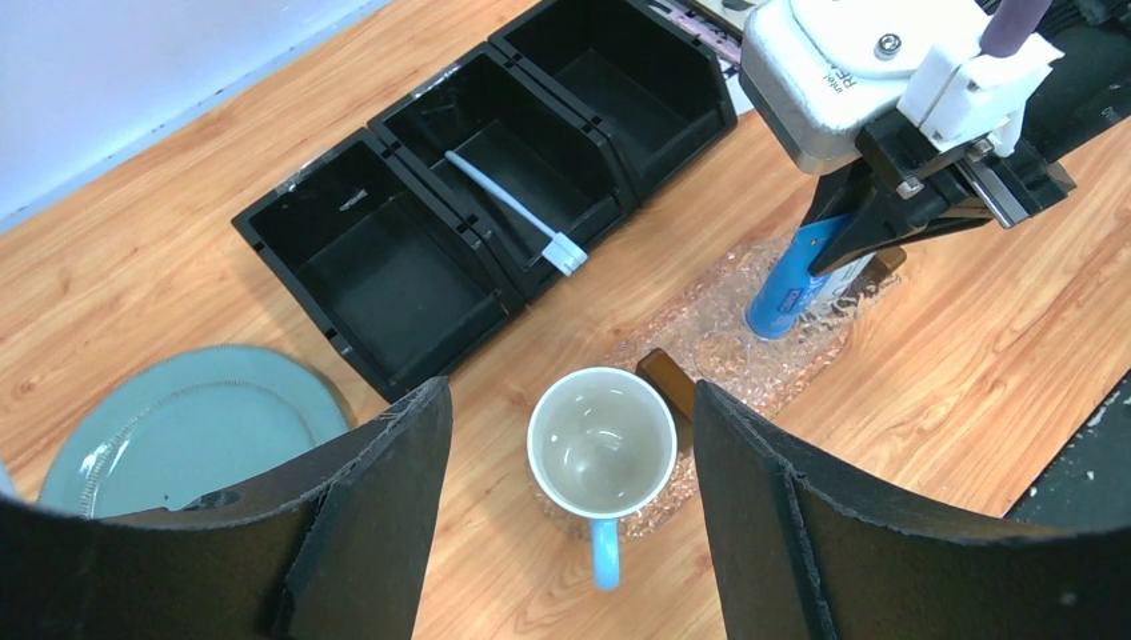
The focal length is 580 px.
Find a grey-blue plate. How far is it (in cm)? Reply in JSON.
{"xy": [187, 427], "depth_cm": 42.5}
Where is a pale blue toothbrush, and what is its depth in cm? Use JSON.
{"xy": [563, 252], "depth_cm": 41.5}
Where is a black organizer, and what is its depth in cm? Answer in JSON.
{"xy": [400, 267], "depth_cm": 47.7}
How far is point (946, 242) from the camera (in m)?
0.475
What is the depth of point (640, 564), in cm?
39.2
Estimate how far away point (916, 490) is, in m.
0.405
